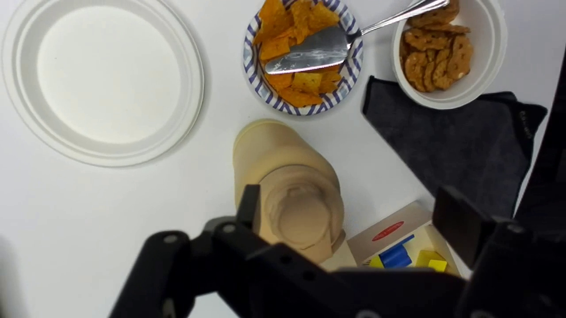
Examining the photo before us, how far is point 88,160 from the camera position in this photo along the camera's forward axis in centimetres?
41.7

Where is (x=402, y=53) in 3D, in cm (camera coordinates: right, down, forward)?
(15.4, -14.2, 42.9)

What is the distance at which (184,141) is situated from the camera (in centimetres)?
43.8

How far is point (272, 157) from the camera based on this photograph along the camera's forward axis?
0.26 meters

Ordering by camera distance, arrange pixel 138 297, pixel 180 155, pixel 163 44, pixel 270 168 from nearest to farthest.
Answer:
pixel 138 297 < pixel 270 168 < pixel 163 44 < pixel 180 155

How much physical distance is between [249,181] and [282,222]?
62mm

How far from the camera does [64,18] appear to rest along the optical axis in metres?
0.38

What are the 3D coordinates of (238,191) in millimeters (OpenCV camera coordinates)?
(-40, 27, 277)

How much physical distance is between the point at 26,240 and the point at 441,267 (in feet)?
1.99

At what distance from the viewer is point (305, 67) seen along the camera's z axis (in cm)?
41.1

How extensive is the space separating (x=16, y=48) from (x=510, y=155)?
2.279 feet

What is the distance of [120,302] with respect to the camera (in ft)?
0.27

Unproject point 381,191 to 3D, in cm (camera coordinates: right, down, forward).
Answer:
(14.9, 4.8, 50.3)

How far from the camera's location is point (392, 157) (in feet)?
1.61

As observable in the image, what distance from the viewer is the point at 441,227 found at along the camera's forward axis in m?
0.15

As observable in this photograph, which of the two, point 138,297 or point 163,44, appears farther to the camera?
point 163,44

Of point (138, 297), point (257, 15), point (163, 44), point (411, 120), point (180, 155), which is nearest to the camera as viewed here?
point (138, 297)

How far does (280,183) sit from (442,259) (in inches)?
16.00

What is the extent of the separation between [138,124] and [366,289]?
0.41 metres

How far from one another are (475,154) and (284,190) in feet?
1.36

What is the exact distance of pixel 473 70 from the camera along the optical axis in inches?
17.50

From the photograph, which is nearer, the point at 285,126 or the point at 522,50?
the point at 285,126

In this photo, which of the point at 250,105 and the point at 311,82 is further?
the point at 250,105
